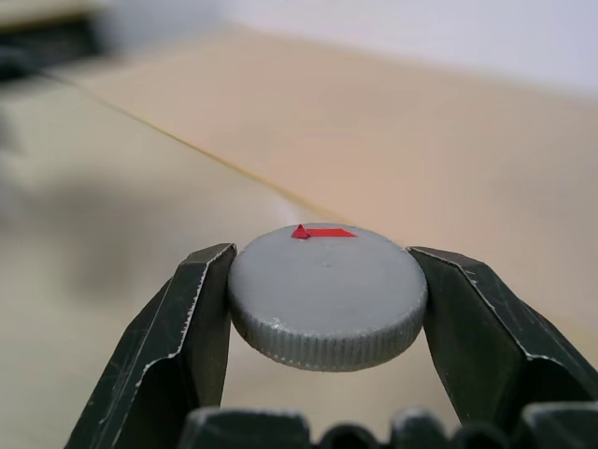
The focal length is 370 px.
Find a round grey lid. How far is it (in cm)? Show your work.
Location: (322, 303)
Edges: (230, 297), (426, 297)
Apparent size = 426 - 230 = 196 px
True size ≈ 4.3 cm
Distance from the camera = focal length · true size / apparent size = 370 · 4.3 / 196 = 8.1 cm
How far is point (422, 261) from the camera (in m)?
0.092
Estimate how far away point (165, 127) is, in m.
0.466
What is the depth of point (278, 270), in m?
0.089
